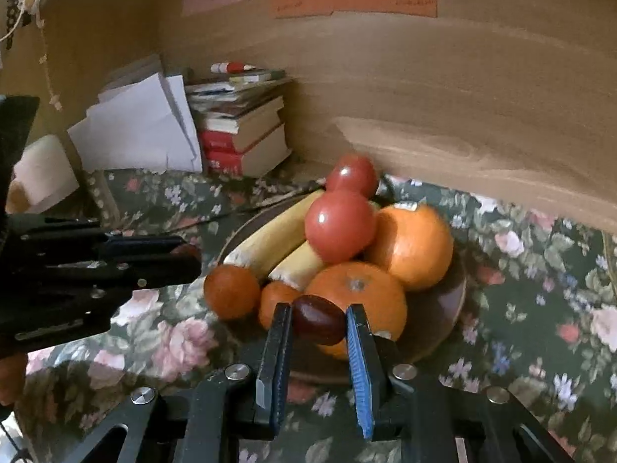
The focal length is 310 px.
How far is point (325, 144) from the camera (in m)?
0.403
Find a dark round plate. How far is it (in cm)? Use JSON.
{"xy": [434, 310], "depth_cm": 20.1}
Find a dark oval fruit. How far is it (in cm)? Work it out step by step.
Position in the image: (318, 321)
Edge pixels: (319, 296), (319, 344)
Size in the image = 344 - 296 = 48 px
Actual size ~ 1.9 cm
Distance = focal length * actual size / size in the image = 310 * 1.9 / 48 = 12.3 cm
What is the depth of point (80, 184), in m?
0.339
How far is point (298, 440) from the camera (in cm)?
14.7
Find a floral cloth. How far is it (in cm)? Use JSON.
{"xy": [555, 323], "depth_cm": 18.2}
